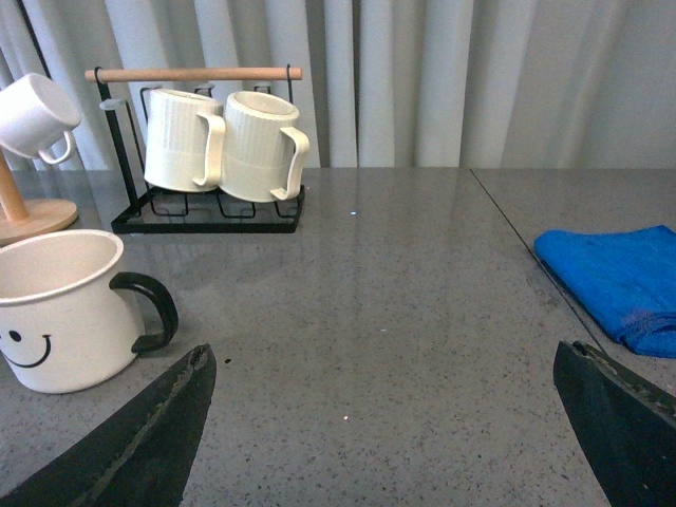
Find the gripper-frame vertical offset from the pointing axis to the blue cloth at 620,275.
13.4 centimeters down
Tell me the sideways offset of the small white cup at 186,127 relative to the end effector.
16.7 centimeters left
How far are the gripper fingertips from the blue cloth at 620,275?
37.5 centimeters
